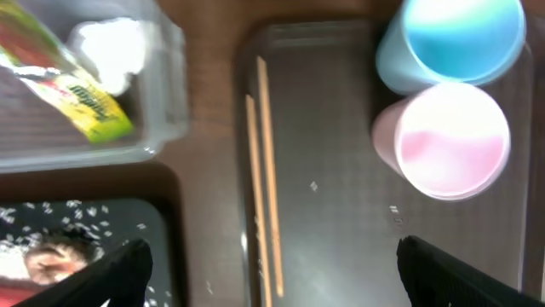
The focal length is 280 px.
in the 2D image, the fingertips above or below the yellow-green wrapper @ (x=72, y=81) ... Below
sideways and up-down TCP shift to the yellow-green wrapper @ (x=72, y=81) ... Left: 17.0 centimeters, up: 2.5 centimeters
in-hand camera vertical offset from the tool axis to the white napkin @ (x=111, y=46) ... Up: 5.0 centimeters
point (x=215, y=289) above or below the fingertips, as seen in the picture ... Below
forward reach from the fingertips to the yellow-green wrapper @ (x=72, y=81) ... 16.4 centimeters
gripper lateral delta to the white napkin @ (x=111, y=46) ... Left: 14.7 centimeters
